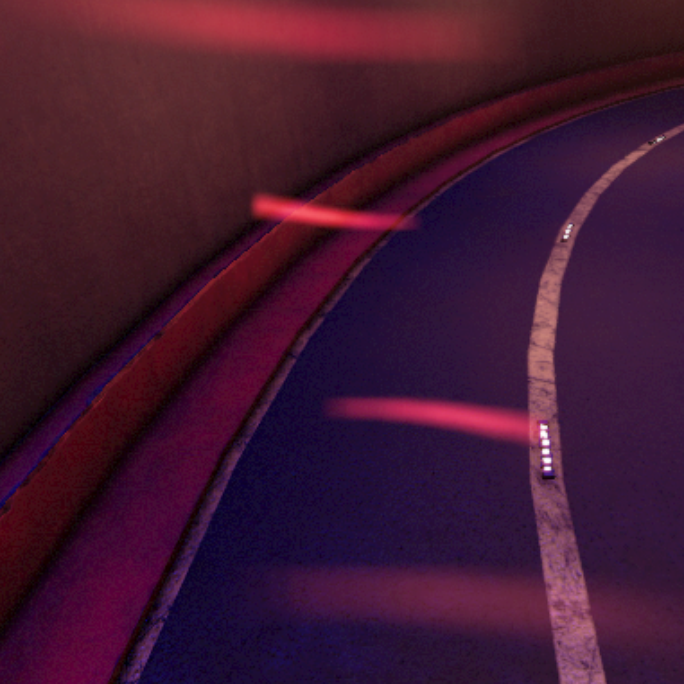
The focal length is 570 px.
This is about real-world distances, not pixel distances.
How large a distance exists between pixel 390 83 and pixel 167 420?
14748 mm

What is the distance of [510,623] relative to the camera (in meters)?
6.66

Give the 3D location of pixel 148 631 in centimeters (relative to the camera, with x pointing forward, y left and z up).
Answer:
(730, 228, -341)

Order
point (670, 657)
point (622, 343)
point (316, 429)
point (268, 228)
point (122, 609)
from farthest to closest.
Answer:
point (268, 228) → point (622, 343) → point (316, 429) → point (122, 609) → point (670, 657)

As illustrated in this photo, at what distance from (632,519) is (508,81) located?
76.6 ft

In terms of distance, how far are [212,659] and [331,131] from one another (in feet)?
47.7

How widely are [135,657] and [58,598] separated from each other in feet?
4.63

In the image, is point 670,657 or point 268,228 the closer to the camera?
point 670,657

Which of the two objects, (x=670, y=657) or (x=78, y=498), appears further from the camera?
(x=78, y=498)

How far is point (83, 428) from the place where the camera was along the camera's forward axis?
28.9ft

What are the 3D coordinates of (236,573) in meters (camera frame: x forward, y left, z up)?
(7.77, 1.34, -2.95)

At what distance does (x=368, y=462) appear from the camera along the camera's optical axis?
29.8 feet

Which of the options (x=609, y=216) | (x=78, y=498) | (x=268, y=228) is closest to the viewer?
(x=78, y=498)

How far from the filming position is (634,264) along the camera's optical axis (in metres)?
13.3

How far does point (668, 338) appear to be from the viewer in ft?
35.1

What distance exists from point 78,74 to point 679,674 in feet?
36.7

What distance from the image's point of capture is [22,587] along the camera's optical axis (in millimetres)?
7727

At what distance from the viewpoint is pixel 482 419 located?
9.54 m

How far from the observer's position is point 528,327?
11.6 meters

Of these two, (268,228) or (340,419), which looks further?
(268,228)

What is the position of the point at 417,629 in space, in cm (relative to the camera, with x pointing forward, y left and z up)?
(678, -89, -325)

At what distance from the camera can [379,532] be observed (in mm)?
7968

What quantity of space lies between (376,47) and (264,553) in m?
16.5
